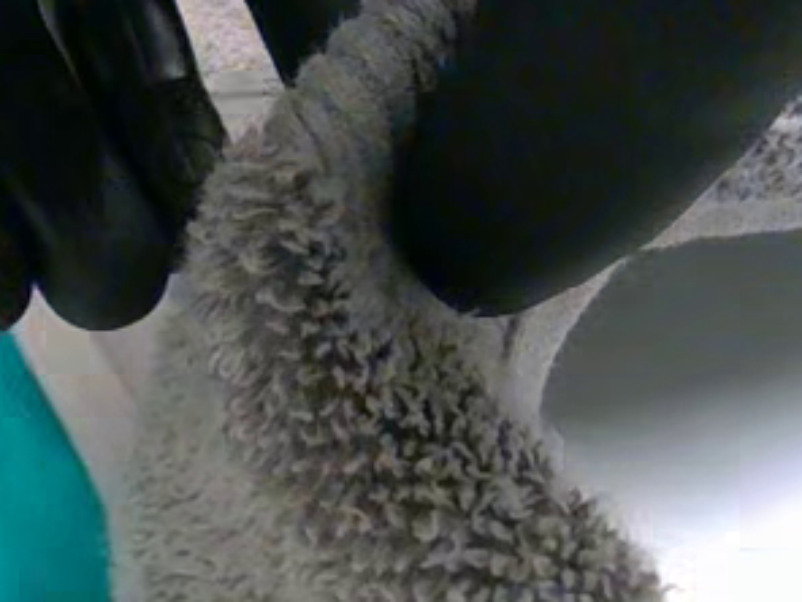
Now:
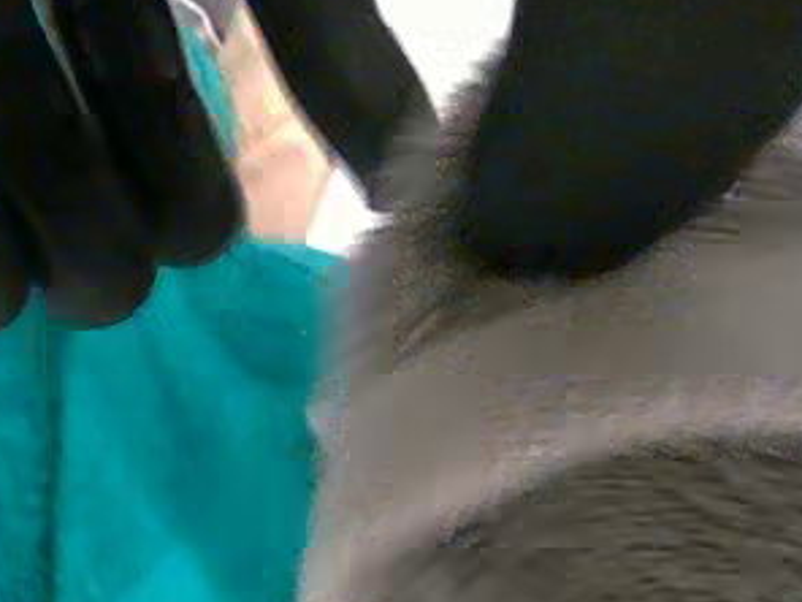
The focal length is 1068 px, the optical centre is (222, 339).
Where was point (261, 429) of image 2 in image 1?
[35, 440]
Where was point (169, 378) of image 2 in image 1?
out of view
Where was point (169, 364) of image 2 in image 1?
out of view
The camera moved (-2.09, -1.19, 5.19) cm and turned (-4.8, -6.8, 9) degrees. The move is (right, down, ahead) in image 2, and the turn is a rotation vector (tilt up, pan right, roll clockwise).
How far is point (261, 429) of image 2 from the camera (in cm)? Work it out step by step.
Same point in image 1: (35, 440)
Lens distortion: small
With the camera's turn undone = (35, 440) rotated by (4.8, 6.8, -9) degrees = (175, 367)
Disparity in x = 175 − 261 = -86 px
Pixels from centre = 175 − 222 = -47 px
Depth = (focal length × move right − pixels from centre × move ahead) / disparity = (1068 × (-2.09) − (-47) × 5.19) / (-86) = (-2232.12 − (-243.93)) / (-86) = -1988.19 / (-86) = 23.1 cm
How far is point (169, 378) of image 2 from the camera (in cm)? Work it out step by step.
Same point in image 1: out of view, so can't triangulate
Estimated depth ≈ 24.6 cm
